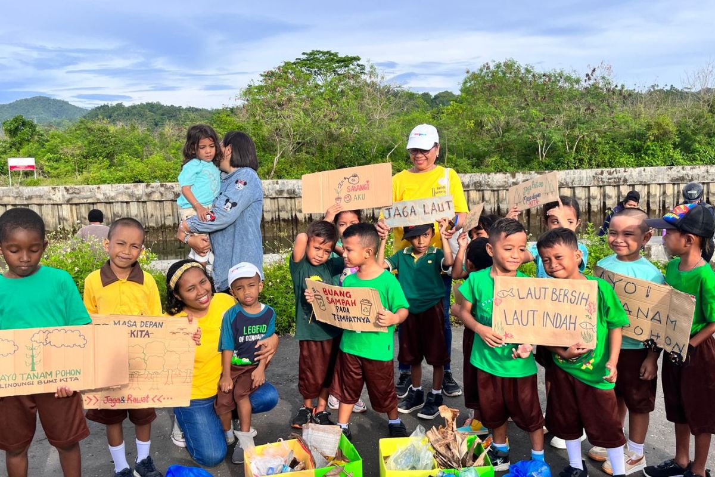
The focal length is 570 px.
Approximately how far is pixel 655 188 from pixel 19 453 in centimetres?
2109

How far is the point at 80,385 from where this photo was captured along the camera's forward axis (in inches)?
135

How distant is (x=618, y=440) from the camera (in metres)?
3.60

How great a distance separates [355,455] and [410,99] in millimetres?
30559

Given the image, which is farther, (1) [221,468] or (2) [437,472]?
(1) [221,468]

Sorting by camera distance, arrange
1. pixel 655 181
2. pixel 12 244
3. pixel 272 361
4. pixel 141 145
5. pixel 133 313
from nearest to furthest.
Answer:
1. pixel 12 244
2. pixel 133 313
3. pixel 272 361
4. pixel 655 181
5. pixel 141 145

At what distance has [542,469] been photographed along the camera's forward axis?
127 inches

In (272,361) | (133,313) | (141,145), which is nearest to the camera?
(133,313)

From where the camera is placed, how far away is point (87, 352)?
11.2ft

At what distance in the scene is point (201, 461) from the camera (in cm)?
416

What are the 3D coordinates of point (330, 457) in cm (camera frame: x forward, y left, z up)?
(355, 17, -137)

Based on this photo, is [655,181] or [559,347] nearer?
[559,347]

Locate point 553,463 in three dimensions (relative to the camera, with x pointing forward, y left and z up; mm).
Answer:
(4090, -1415, -1626)

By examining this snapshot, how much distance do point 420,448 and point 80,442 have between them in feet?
9.59

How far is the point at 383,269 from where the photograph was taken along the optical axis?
438 centimetres

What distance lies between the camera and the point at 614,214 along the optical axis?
433cm

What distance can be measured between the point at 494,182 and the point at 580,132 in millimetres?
5055

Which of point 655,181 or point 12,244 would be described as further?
point 655,181

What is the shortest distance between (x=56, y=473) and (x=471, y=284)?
10.8ft

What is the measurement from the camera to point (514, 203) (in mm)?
5191

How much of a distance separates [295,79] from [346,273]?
22.1 meters

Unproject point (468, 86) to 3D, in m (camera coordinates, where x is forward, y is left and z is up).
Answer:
(27.55, -5.41, 7.38)

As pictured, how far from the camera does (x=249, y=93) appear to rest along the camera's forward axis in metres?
24.6
